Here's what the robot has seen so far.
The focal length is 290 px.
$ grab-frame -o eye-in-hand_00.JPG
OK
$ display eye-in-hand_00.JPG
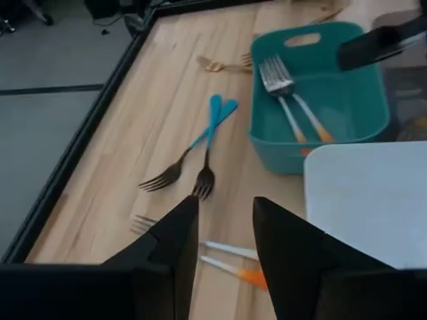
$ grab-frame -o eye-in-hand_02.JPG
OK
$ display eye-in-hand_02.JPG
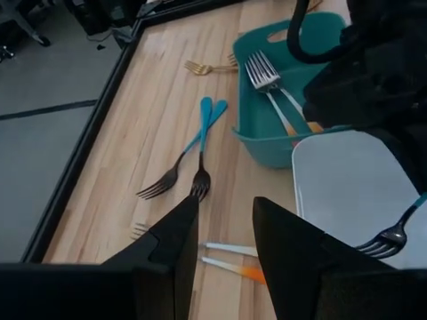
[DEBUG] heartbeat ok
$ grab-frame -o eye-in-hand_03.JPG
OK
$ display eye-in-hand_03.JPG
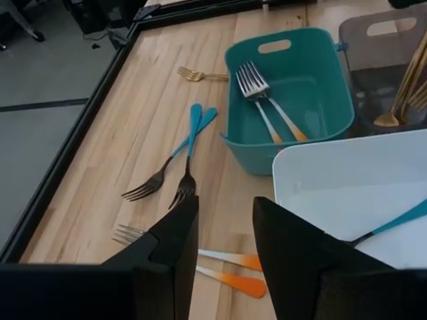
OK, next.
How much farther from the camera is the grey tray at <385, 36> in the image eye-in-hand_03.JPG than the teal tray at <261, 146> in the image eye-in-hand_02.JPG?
7.7 cm
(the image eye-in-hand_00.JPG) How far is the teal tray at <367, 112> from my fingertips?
~30.3 cm
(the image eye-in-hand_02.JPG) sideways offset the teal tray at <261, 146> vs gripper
right by 5.1 cm
